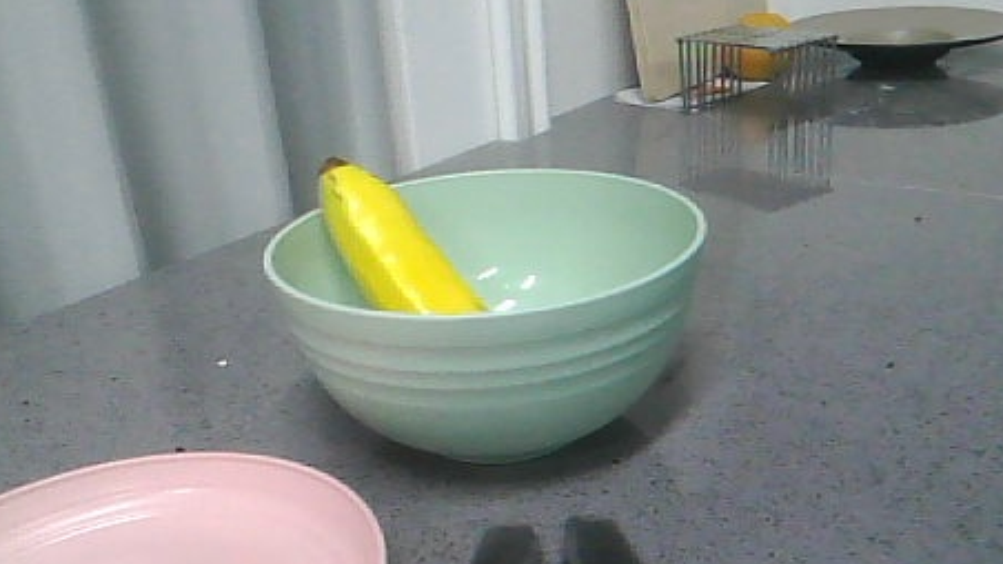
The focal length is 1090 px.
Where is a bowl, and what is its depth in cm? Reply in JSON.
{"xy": [578, 258], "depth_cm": 57.9}
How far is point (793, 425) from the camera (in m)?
0.52
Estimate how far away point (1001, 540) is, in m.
0.43
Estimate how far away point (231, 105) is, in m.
0.80
